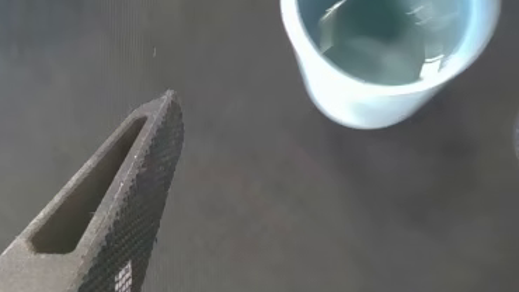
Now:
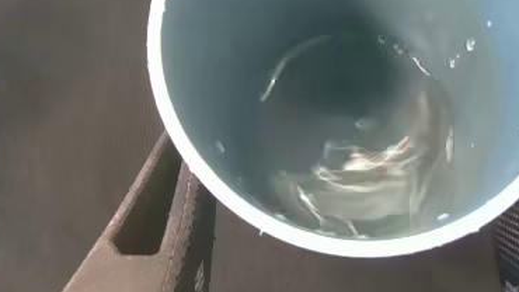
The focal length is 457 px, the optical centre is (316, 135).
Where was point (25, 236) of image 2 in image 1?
[117, 38]
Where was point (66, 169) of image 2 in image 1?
out of view
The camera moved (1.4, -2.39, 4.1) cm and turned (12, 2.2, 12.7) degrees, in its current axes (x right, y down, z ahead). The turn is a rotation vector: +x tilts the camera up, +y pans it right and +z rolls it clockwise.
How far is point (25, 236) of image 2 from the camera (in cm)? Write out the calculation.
Match in image 1: (117, 38)
Lens distortion: small
Corrected for the turn = (117, 38) rotated by (-12, -2.2, -12.7) degrees = (92, 182)
Disparity in x = 92 - 25 = 67 px
Pixels from centre = 92 - 316 = -224 px
Depth = (focal length * move right - pixels from centre * move ahead) / disparity = (457 * 1.4 - (-224) * 4.1) / 67 = (639.8 - (-918.4)) / 67 = 1558.2 / 67 = 23.3 cm
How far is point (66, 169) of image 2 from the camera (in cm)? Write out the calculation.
Match in image 1: out of view, so can't triangulate
Estimated depth: about 23.5 cm
